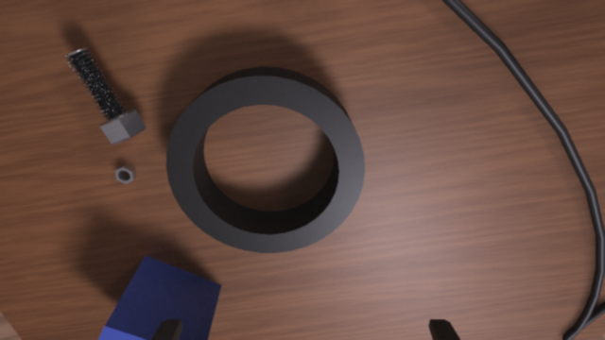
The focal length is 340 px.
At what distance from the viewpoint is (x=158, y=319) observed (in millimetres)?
199

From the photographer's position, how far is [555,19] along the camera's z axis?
0.560 feet

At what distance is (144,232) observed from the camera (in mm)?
222

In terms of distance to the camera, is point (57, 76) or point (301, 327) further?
point (301, 327)

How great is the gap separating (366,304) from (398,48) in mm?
182

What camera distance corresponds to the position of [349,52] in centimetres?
17.5

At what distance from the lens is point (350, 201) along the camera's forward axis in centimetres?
18.7

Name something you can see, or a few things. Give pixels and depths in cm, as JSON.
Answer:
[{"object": "bolt", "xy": [114, 112], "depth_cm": 17.4}, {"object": "cube", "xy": [163, 301], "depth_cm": 21.0}, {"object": "nut", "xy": [124, 178], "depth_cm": 20.1}]

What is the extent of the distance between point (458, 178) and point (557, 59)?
0.263 ft

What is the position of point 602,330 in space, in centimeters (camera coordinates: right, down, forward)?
(24.2, 12.9, 27.5)

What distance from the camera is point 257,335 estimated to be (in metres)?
0.269

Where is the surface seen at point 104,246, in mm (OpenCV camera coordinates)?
(-131, 50, 226)

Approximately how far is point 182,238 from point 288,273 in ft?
0.250

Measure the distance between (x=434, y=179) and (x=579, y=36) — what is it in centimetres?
10.2

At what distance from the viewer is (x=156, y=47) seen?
0.565 feet

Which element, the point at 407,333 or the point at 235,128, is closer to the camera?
the point at 235,128

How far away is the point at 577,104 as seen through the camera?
0.625 feet

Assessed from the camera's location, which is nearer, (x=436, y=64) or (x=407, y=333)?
(x=436, y=64)
